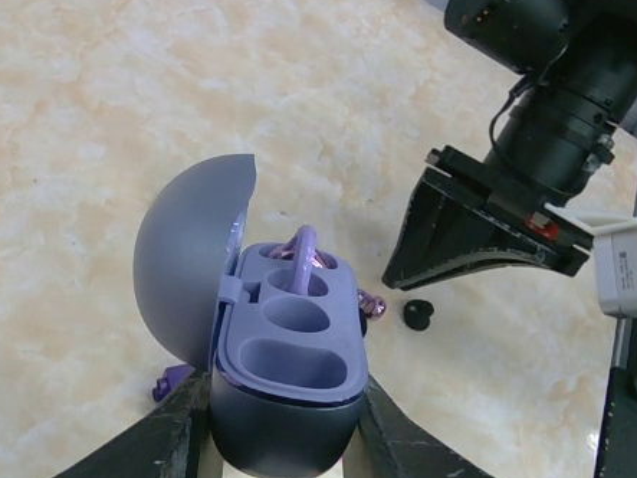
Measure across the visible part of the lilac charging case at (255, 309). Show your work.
True size ≈ 6.3 cm
Endpoints: (178, 176), (340, 454)
Size in the image = √((340 - 178)² + (454 - 176)²) = 322 px
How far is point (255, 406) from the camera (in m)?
0.101
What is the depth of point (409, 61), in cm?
63.0
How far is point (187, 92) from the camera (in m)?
0.510
